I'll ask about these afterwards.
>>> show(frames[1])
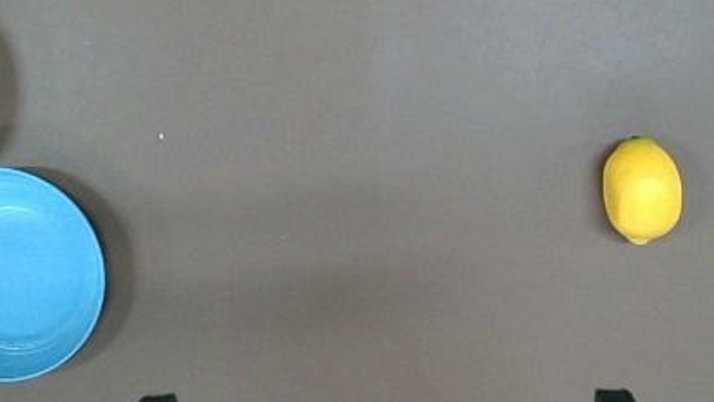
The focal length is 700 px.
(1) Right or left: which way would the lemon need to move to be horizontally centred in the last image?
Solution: left
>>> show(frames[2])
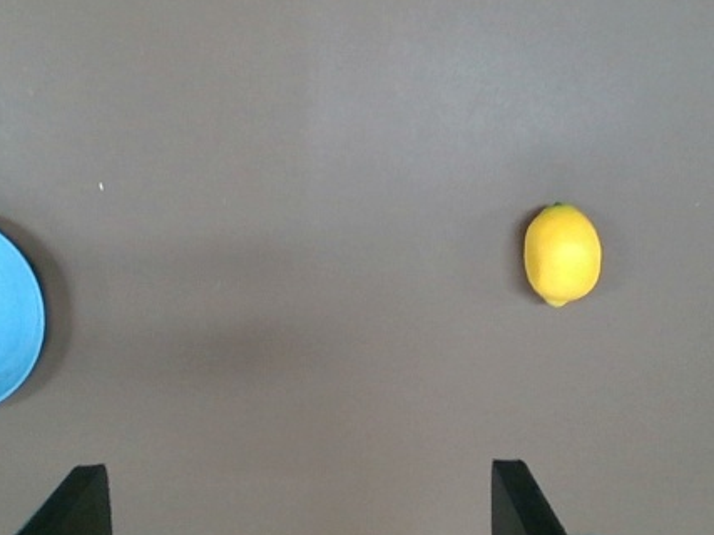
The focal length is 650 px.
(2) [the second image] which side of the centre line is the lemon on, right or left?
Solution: right
